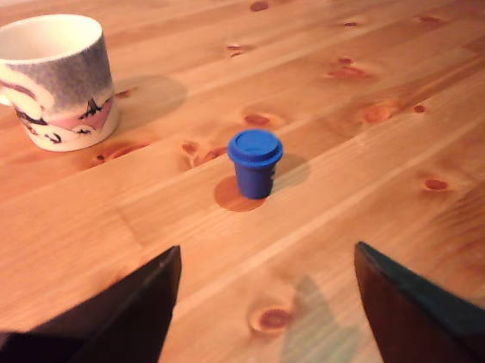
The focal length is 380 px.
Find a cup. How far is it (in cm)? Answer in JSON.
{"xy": [47, 61], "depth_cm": 25.4}
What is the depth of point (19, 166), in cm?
29.6
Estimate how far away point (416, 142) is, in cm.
32.0
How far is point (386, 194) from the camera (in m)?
0.275
